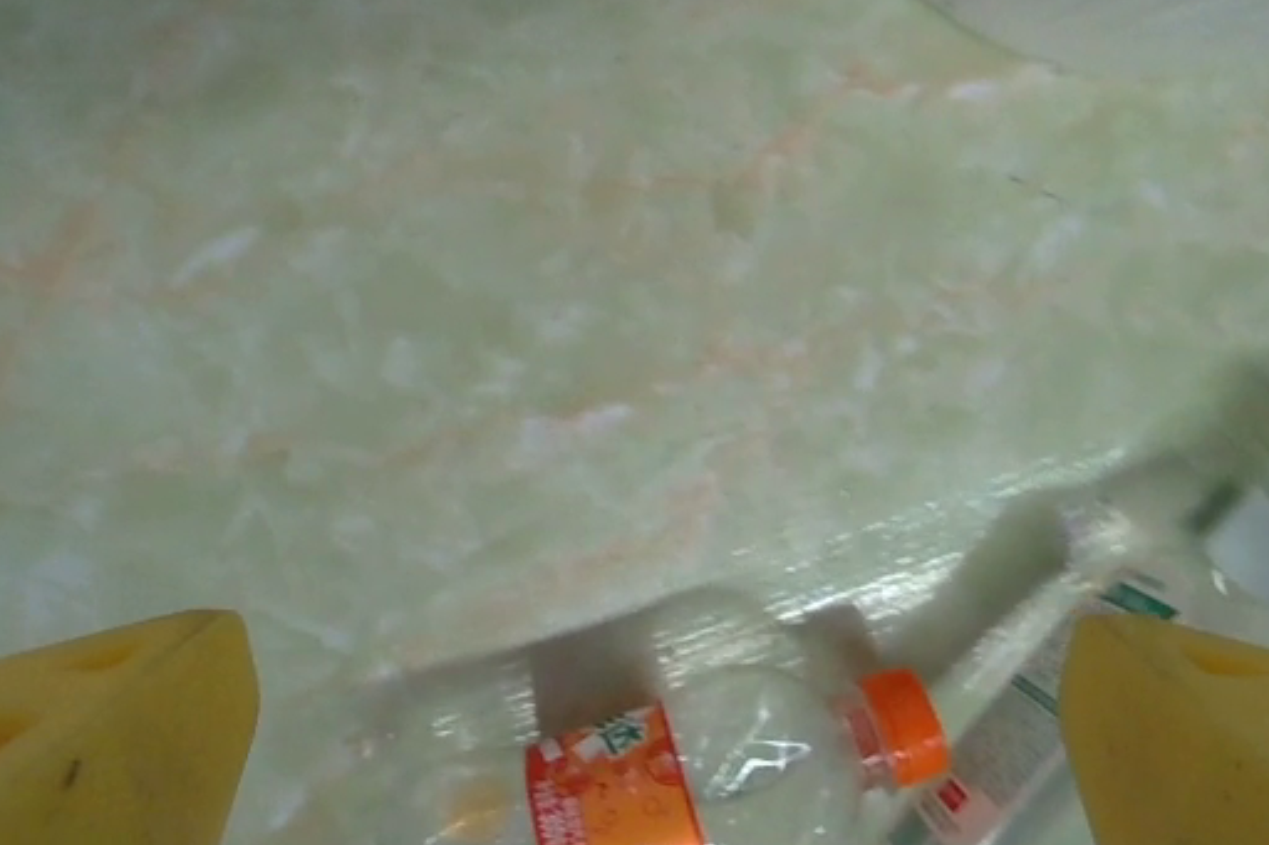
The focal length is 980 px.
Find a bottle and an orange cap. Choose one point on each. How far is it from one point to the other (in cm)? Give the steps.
Bottle: at (729, 786), depth ~ 27.2 cm
Orange cap: at (895, 695), depth ~ 27.6 cm
Offset across the image ~ 5.3 cm
Depth offset = 27.6 - 27.2 = 0.4 cm
Total distance = sqrt(offset across the image**2 + depth offset**2) = sqrt(5.3**2 + 0.4**2) = 5.3 cm
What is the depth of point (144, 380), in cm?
28.5
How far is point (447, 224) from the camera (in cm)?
29.0
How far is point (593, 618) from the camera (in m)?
0.299
